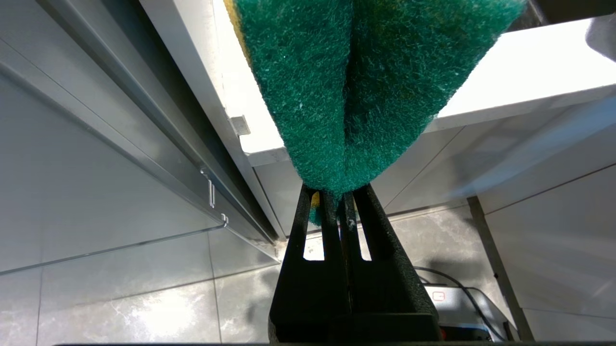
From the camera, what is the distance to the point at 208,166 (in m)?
0.36

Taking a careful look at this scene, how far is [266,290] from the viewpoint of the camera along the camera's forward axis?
1.08m

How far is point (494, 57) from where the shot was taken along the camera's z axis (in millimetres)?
427
